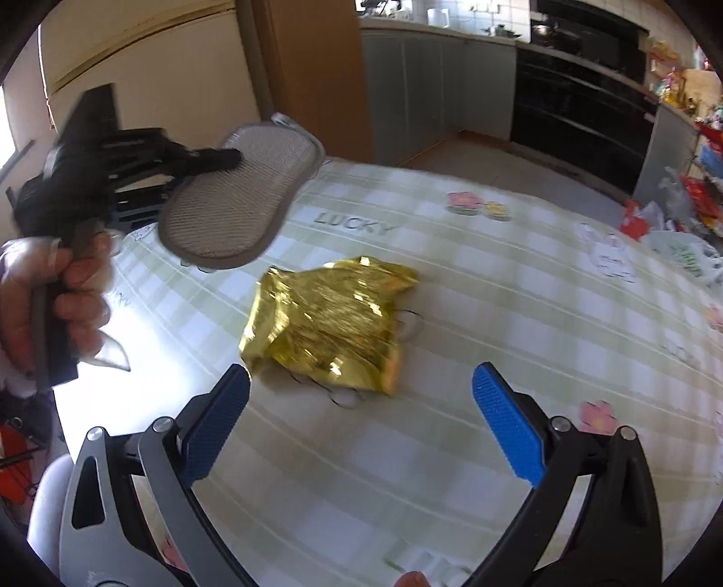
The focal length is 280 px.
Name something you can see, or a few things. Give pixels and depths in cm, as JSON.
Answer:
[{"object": "checked tablecloth", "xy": [496, 280], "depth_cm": 22.7}, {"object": "gold foil wrapper", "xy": [327, 323], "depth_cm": 19.0}, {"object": "table", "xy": [519, 289], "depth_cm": 21.7}]

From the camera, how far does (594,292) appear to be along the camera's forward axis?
20.3 cm

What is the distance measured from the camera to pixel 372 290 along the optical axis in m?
0.202

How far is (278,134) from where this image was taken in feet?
0.683

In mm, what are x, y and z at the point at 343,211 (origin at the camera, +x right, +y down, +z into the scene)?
(-22, -91, 317)

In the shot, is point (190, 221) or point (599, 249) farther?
point (599, 249)

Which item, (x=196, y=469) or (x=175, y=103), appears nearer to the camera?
(x=196, y=469)

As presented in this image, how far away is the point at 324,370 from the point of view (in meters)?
0.179

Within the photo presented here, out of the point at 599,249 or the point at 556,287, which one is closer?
the point at 556,287

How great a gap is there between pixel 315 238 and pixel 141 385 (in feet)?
0.776

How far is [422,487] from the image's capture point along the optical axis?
131 millimetres

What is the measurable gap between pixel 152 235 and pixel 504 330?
0.511m

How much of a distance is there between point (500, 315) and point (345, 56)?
801 mm

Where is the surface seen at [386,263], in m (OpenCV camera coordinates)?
(0.022, -0.023, 0.248)

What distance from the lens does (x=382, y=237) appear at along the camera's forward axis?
0.913 ft

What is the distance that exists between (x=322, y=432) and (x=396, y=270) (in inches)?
5.43

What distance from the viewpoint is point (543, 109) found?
1.124 meters

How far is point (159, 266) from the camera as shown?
301mm
